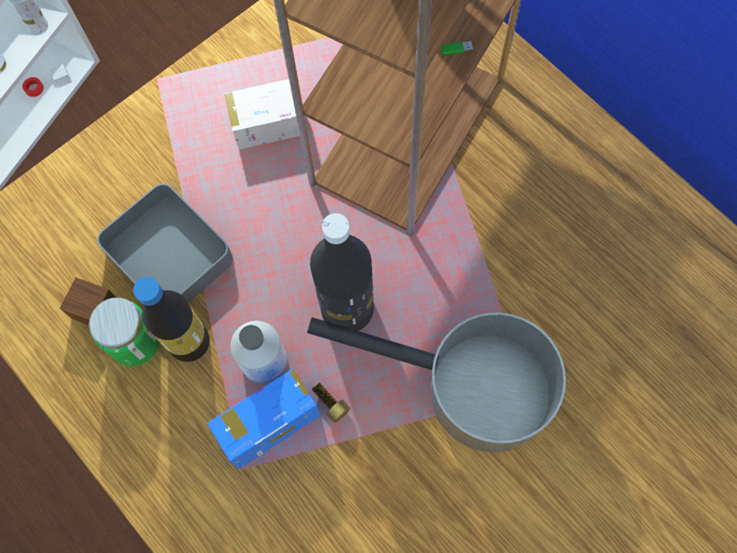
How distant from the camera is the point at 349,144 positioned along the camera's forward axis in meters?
1.328

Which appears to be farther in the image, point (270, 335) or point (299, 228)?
point (299, 228)

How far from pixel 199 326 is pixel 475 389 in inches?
15.16

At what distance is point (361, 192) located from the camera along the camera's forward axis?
1.300 metres

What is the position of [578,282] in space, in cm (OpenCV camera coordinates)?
(30.1, 0.9, 125.6)

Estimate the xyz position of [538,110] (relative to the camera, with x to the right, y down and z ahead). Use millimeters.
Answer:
(263, -256, 1351)

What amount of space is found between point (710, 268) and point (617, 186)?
177 millimetres

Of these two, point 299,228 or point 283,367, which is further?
point 299,228

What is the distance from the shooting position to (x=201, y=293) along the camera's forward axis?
126.2 centimetres

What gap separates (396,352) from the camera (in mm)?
1120

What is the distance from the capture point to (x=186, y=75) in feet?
4.540

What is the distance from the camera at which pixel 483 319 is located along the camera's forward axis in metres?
1.155

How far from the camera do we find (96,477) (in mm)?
1177

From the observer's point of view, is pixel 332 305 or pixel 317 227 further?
pixel 317 227

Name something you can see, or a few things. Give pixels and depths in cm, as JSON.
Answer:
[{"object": "bolt", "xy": [332, 404], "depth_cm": 118.2}, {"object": "plug", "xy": [456, 48], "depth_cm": 113.2}]

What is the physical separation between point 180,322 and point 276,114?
37.0 centimetres

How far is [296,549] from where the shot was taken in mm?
1141

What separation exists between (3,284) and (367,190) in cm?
54.9
